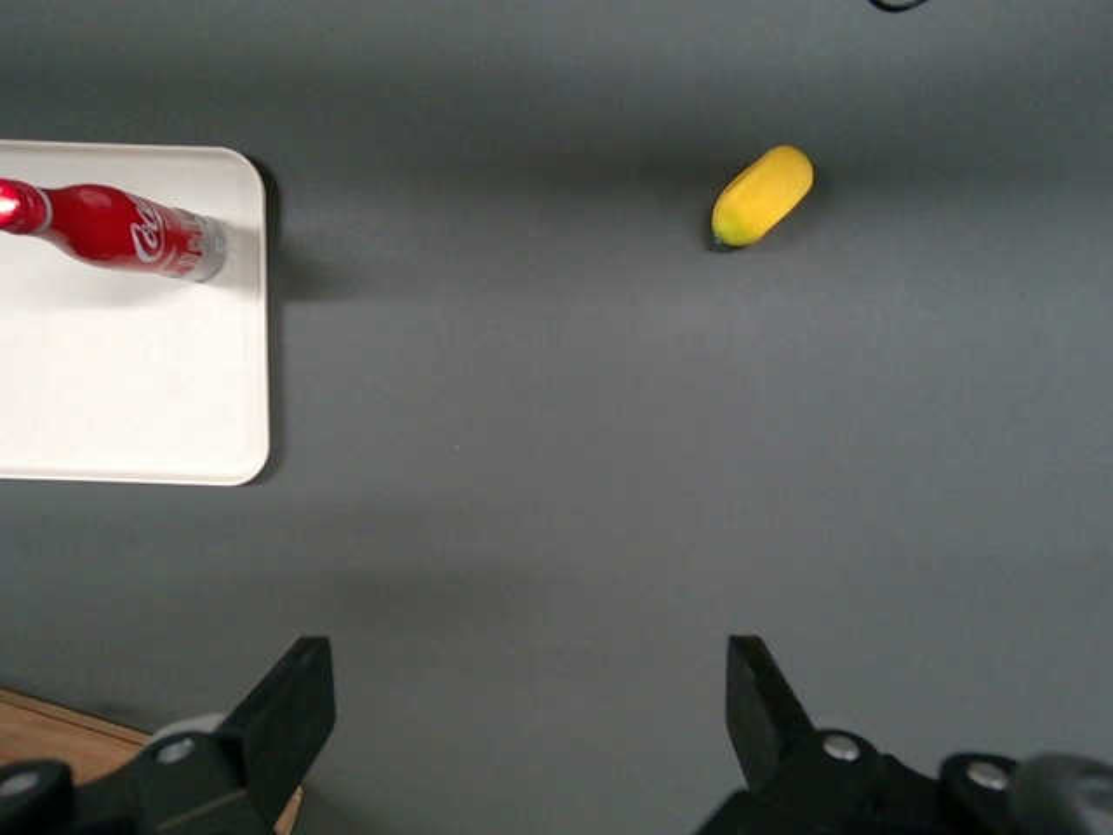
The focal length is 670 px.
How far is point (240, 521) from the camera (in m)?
0.56
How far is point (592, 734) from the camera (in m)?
0.58
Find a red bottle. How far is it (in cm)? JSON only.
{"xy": [101, 225], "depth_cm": 40.5}
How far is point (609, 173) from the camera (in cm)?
52.7
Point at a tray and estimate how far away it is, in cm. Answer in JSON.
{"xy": [133, 374], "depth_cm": 54.3}
